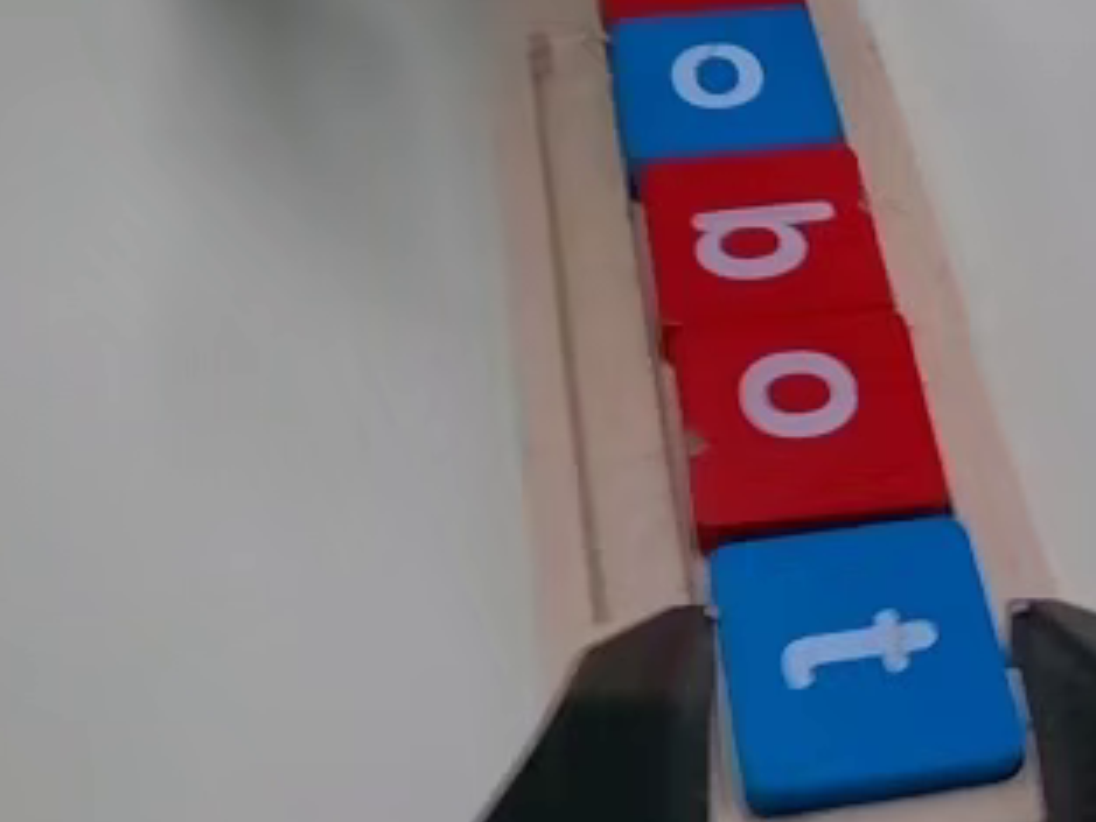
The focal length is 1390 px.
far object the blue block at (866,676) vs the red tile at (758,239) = the red tile
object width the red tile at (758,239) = 3.1 centimeters
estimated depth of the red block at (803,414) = 17.7 centimeters
